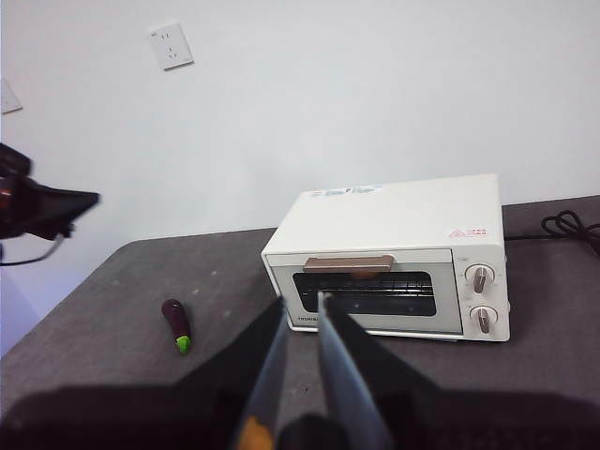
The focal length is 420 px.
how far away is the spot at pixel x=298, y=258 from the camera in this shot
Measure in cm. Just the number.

66.4

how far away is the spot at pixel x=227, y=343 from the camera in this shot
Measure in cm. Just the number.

81.4

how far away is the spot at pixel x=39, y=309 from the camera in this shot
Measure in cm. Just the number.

163.3

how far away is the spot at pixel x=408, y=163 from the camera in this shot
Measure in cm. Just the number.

98.8

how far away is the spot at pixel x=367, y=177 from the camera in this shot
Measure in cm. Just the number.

103.1

